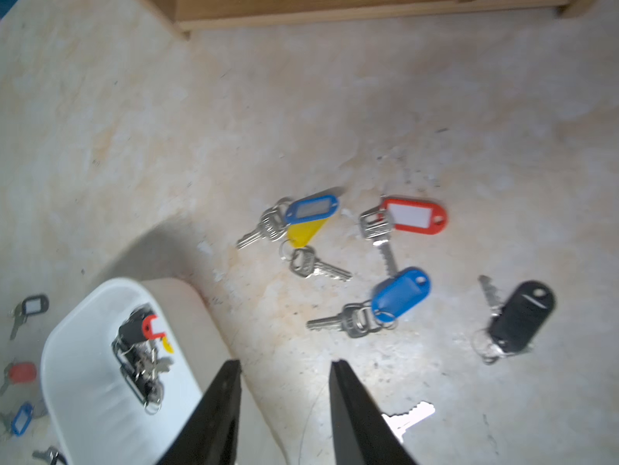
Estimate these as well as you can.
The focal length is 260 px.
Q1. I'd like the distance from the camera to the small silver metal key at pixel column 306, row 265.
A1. 226mm

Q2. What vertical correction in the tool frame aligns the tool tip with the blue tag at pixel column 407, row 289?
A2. 40mm down

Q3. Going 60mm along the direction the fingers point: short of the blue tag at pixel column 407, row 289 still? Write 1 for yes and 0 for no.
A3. 1

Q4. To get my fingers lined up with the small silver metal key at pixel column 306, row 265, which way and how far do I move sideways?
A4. 27mm right

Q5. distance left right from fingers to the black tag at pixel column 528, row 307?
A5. 172mm right

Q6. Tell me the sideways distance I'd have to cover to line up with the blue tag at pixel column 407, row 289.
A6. 100mm right

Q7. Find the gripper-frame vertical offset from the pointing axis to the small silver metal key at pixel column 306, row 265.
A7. 40mm down

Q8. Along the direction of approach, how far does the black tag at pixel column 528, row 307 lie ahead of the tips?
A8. 75mm

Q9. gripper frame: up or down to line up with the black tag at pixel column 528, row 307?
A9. down

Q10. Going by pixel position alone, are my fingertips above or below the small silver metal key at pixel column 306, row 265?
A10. below

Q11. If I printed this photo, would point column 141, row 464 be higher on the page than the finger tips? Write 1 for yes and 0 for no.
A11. 0

